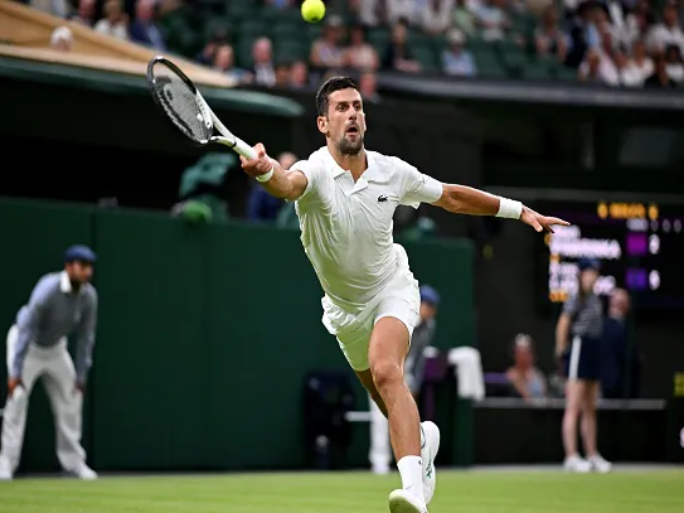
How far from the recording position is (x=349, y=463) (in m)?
18.2

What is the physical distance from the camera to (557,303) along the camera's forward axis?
22495 millimetres

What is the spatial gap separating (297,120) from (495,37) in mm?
6112

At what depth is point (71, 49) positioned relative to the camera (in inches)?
729

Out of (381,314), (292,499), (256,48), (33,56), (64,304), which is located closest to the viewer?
(381,314)

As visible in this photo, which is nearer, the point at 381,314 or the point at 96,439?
the point at 381,314

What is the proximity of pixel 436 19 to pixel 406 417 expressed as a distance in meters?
17.2

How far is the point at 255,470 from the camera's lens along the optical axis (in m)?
17.4

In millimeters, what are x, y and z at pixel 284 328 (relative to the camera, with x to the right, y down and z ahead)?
(-670, 830, 17775)

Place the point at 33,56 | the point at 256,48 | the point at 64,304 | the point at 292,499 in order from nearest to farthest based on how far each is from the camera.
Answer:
1. the point at 292,499
2. the point at 64,304
3. the point at 33,56
4. the point at 256,48

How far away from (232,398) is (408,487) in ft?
31.6

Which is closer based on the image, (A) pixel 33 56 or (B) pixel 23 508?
(B) pixel 23 508

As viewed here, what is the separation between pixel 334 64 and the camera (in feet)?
71.3

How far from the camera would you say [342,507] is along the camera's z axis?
33.4ft

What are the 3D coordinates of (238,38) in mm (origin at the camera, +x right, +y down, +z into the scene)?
(-1487, -3137, 22144)

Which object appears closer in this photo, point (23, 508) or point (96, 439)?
point (23, 508)

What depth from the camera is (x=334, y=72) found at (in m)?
21.0

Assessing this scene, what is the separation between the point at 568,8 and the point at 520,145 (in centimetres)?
441

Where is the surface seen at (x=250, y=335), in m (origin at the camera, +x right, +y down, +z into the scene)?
(-1.04, 0.90, 17.45)

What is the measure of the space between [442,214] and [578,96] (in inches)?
112

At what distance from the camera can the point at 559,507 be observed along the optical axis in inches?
413

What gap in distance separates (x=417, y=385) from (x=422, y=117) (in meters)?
5.21

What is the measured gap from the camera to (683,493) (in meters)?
12.3
